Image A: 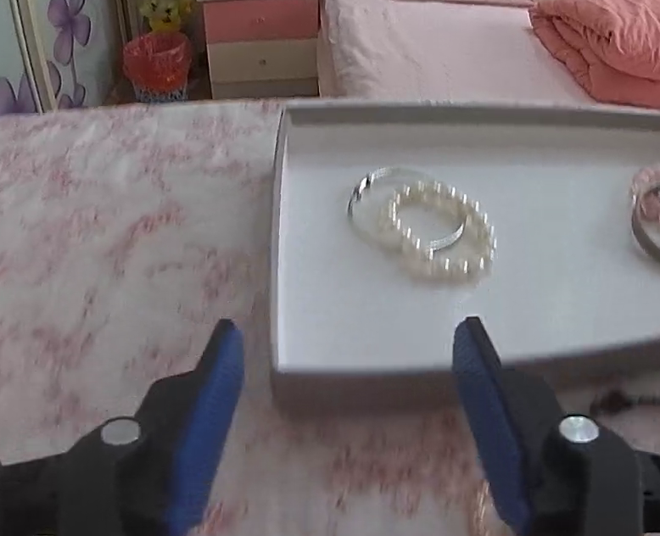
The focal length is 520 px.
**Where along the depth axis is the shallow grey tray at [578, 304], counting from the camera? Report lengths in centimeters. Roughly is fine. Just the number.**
25

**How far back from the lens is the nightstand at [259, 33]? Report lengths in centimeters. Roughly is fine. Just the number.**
180

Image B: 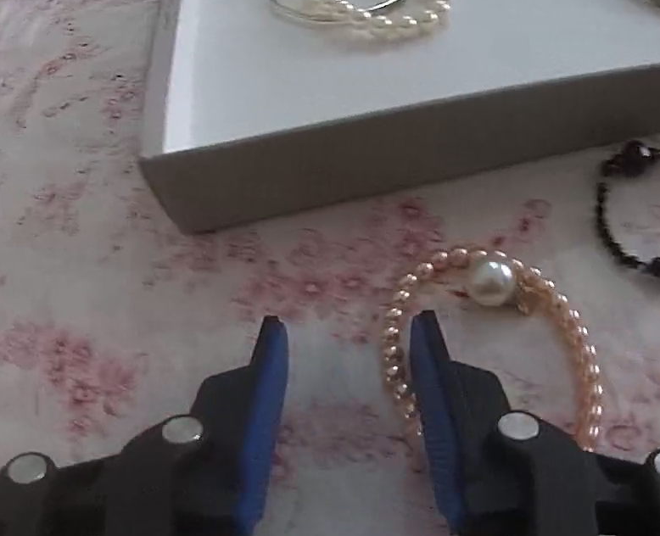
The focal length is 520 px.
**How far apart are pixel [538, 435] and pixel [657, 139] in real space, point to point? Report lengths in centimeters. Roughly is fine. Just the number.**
13

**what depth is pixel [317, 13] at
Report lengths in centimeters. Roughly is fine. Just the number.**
21

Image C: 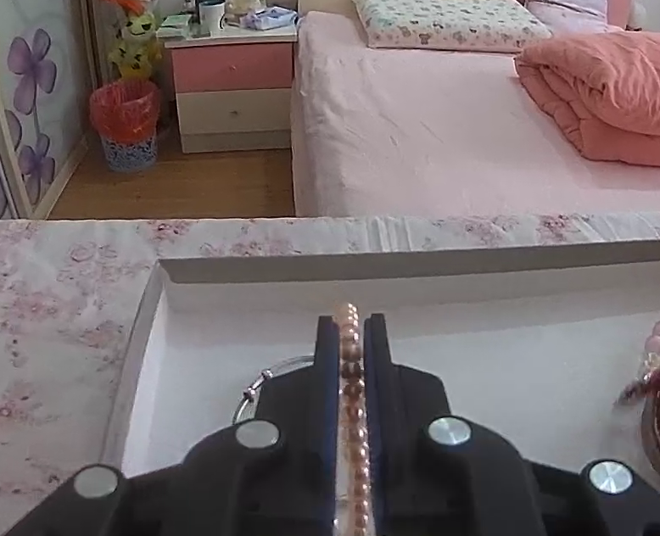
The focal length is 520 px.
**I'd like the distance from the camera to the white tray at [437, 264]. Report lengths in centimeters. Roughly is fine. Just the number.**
26

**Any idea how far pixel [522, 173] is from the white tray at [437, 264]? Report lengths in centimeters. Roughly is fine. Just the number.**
84

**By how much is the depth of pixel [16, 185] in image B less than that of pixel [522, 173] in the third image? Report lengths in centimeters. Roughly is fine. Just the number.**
82

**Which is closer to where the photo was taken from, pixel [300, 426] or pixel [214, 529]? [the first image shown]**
pixel [214, 529]

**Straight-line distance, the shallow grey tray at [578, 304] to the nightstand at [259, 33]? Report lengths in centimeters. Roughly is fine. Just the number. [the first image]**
183

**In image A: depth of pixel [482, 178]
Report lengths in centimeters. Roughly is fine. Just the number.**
33

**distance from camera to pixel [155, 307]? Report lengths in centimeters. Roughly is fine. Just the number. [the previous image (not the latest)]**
15

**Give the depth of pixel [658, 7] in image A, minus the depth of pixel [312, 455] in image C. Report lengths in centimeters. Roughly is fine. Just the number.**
94

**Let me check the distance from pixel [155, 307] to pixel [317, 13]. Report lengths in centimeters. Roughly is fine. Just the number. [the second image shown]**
14

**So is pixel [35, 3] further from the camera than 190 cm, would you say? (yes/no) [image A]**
no

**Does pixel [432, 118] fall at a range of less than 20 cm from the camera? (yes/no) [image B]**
yes

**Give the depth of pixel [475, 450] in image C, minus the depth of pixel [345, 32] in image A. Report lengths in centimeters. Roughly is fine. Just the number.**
-132

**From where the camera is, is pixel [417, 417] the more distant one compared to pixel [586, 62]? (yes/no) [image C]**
no

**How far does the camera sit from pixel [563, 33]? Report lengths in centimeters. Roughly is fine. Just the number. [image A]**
129

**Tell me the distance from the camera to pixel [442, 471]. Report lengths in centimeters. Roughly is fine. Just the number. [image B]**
8

